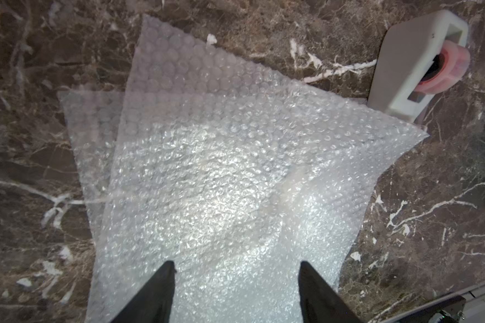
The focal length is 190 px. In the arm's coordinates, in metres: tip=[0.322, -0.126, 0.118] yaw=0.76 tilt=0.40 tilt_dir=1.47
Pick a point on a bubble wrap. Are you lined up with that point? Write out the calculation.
Bubble wrap: at (221, 172)
Spot straight below the gripper: (205, 195)
Error right in the image ~ 0.017 m
Error up in the image ~ 0.022 m
Image right, in the arm's axes = (cos(yaw), sin(yaw)) = (cos(0.76), sin(0.76)) = (0.725, 0.689)
Image up, in the arm's axes = (-sin(yaw), cos(yaw)) = (-0.689, 0.725)
Move = error right * image right + error up * image up = 0.017 * (0.725, 0.689) + 0.022 * (-0.689, 0.725) = (-0.003, 0.028) m
New position = tip + move = (0.322, -0.126) + (-0.003, 0.028) = (0.319, -0.098) m
Distance to move = sqrt((-0.003)**2 + 0.028**2) = 0.028 m
Lined up (within 0.02 m)? 0.028 >= 0.02, so no
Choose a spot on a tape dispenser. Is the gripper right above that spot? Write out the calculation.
Tape dispenser: at (416, 66)
Spot straight below the gripper: (205, 195)
Error right in the image ~ 0.212 m
Error up in the image ~ 0.121 m
Image right, in the arm's axes = (cos(yaw), sin(yaw)) = (cos(0.76), sin(0.76)) = (0.725, 0.689)
Image up, in the arm's axes = (-sin(yaw), cos(yaw)) = (-0.689, 0.725)
Move = error right * image right + error up * image up = 0.212 * (0.725, 0.689) + 0.121 * (-0.689, 0.725) = (0.070, 0.234) m
New position = tip + move = (0.322, -0.126) + (0.070, 0.234) = (0.392, 0.108) m
Distance to move = sqrt(0.070**2 + 0.234**2) = 0.244 m
Lined up (within 0.02 m)? 0.244 >= 0.02, so no
